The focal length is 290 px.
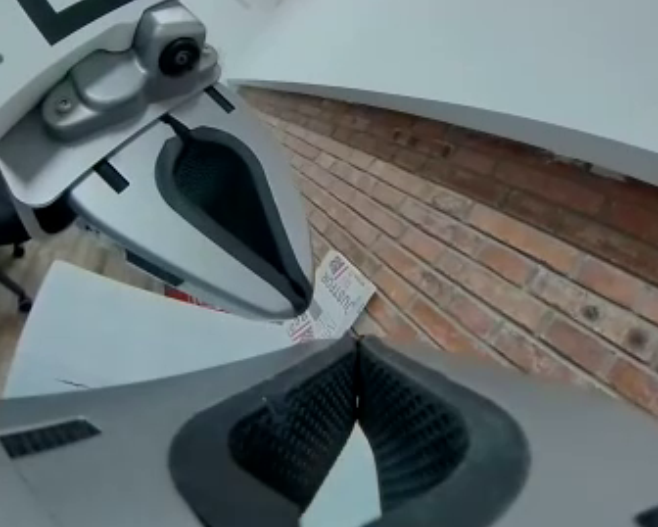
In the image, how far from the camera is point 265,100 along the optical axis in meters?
1.81

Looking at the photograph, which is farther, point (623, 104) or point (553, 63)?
point (553, 63)

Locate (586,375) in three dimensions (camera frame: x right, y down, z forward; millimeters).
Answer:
(409, 208, 391)

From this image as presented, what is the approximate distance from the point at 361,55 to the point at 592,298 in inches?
38.41

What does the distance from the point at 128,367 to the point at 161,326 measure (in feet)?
0.45

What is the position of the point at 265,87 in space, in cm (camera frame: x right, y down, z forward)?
(-47.5, -120.7, 183.4)

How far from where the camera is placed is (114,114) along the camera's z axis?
91 mm

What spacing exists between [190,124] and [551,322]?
0.58 meters

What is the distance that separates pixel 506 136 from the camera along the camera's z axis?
53.2cm

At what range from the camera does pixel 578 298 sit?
0.42 m

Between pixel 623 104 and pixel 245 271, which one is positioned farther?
pixel 623 104

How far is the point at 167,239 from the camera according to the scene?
10.9cm

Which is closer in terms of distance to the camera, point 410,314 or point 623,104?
point 623,104

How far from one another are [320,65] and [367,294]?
0.97m

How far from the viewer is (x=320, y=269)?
0.83 metres

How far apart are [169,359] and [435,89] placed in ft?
2.59

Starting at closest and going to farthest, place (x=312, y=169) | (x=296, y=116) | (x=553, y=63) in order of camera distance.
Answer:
(x=553, y=63), (x=312, y=169), (x=296, y=116)

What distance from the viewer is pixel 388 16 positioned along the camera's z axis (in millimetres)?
819

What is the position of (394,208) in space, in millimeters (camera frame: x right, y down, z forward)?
(175, -143, 771)

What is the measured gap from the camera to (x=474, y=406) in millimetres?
71

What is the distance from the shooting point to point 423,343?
618 mm

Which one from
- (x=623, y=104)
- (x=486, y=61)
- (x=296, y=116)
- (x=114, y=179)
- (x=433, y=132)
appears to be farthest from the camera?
(x=296, y=116)

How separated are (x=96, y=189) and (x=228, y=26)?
324.7 cm
